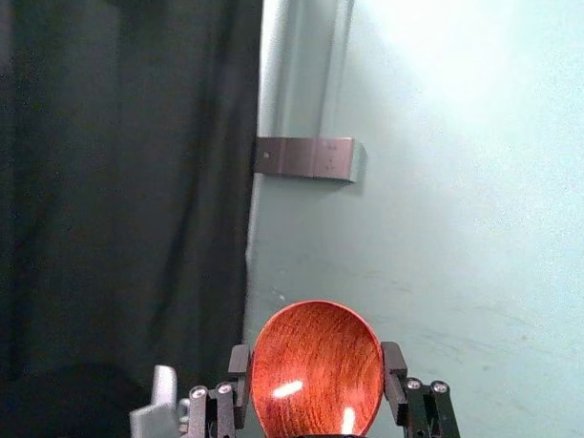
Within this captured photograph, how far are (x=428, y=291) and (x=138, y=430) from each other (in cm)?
56.5

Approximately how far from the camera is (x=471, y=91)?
2.164 ft

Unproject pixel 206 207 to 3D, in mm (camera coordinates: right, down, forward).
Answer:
(-205, -27, 902)

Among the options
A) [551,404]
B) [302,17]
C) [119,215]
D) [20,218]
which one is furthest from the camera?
[302,17]

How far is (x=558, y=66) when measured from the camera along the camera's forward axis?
0.586 meters

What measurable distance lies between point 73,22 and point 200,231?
485mm

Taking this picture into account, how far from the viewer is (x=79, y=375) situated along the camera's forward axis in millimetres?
765

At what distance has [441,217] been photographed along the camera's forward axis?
2.274 feet

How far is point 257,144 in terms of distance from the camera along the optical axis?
0.918 metres

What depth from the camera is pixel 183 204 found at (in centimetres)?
87.1

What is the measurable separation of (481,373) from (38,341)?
831 mm

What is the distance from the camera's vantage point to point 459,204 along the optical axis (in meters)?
0.674

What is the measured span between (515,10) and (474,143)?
221 millimetres

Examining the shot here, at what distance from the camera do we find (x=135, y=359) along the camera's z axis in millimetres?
866

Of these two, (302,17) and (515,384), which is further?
(302,17)

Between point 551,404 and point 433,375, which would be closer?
point 551,404

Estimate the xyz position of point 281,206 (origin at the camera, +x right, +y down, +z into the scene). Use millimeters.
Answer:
(-24, -30, 916)

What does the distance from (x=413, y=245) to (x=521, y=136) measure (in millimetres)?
259

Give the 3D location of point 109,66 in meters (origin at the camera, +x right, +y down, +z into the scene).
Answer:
(-0.360, -0.301, 0.733)

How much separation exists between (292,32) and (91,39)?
43.6cm

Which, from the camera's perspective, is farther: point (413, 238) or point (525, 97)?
point (413, 238)

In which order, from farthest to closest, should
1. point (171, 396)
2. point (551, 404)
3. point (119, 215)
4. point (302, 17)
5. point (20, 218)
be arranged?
point (302, 17), point (119, 215), point (20, 218), point (551, 404), point (171, 396)

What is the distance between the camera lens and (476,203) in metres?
0.657
